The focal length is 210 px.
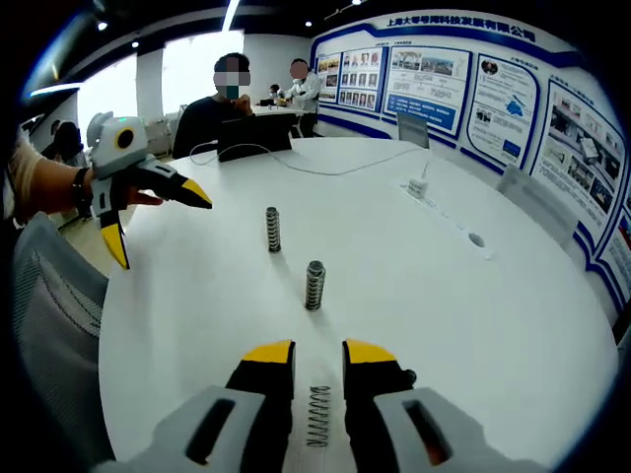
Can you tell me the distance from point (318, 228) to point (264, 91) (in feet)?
14.59

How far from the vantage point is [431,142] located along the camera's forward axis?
1.86 metres

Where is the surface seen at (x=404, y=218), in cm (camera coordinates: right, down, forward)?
(14.8, -4.5, 33.9)

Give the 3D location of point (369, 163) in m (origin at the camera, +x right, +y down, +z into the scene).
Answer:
(0.143, -0.233, 0.553)

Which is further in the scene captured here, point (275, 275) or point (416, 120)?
point (416, 120)

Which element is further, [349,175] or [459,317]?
[349,175]

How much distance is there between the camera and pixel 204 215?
0.30m

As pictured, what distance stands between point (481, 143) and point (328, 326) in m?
2.16

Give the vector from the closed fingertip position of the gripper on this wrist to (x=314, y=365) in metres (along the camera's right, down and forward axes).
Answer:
(-0.009, 0.039, 0.026)

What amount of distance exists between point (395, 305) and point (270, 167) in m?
0.42

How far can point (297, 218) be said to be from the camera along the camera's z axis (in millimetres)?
310

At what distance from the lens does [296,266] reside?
23.6 cm

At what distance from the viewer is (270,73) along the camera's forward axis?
3090 millimetres

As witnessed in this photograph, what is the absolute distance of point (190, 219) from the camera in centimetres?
29.2

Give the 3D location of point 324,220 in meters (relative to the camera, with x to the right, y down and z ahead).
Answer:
(0.008, -0.036, 0.313)

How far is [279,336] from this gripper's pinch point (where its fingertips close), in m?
0.06

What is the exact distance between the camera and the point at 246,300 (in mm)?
195

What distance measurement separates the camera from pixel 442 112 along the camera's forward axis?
1.58 m

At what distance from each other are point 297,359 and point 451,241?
297 mm

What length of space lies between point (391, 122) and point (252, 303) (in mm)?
2808

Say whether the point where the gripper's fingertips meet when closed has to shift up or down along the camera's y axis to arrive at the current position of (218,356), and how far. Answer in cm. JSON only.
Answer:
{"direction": "down", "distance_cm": 3.6}

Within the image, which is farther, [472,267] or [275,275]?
[472,267]

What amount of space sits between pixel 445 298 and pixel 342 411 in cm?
17.3

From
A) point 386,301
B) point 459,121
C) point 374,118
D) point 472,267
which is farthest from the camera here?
point 374,118

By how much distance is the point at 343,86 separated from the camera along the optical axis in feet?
8.93

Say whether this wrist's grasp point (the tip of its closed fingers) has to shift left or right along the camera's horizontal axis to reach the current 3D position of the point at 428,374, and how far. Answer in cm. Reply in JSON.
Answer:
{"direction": "right", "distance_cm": 9.5}

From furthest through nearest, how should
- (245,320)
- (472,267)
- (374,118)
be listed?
(374,118), (472,267), (245,320)
